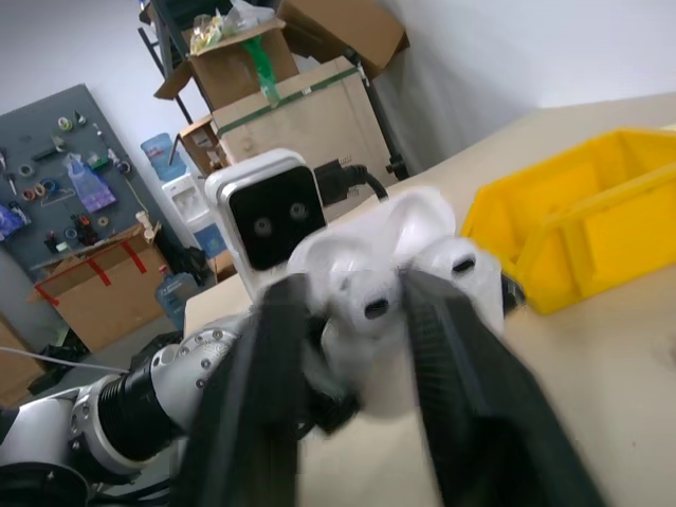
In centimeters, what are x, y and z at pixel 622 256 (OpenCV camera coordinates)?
(21.8, 0.2, 32.0)

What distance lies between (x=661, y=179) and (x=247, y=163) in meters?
0.293

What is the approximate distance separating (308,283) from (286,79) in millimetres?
1027

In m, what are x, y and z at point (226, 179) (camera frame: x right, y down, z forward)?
(-0.053, -0.035, 0.197)

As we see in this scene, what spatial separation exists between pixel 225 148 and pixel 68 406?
2.717ft

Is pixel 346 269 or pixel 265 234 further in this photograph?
pixel 265 234

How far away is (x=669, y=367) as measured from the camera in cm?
24.5

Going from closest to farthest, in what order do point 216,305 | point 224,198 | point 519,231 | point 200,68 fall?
point 224,198, point 519,231, point 216,305, point 200,68

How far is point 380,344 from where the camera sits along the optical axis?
11.2 cm

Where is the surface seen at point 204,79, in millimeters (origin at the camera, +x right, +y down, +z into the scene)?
(-316, -411, 977)

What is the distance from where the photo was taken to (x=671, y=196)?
1.014 feet

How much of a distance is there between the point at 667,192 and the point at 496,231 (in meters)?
0.142

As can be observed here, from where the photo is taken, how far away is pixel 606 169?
413mm

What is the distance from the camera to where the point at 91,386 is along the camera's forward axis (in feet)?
0.933

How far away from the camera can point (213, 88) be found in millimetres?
988

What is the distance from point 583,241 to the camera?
0.313 metres

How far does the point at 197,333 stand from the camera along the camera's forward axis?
0.883 feet

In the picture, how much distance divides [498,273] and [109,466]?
271 mm

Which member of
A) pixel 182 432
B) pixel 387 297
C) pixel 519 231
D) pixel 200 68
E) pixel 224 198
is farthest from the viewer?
pixel 200 68

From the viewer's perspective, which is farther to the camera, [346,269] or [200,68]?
[200,68]

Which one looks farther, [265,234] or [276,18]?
[276,18]

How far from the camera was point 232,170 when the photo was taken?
20.3 centimetres

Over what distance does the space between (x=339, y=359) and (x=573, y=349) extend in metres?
0.237
